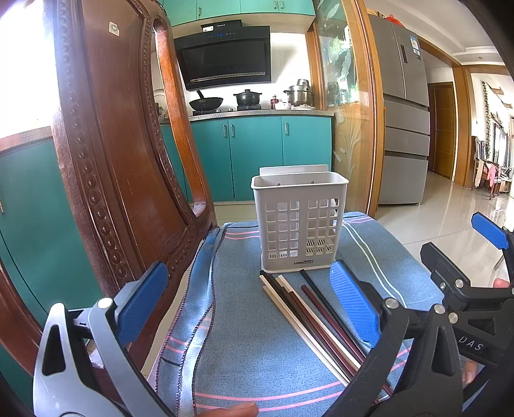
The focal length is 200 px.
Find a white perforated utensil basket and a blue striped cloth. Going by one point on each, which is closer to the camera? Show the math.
White perforated utensil basket: at (298, 220), depth ≈ 27.7 cm
Blue striped cloth: at (257, 347), depth ≈ 18.8 cm
Comparison: 18.8 < 27.7
Closer to the camera: blue striped cloth
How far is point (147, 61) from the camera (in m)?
0.21
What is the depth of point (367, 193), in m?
0.99
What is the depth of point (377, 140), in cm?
84.0
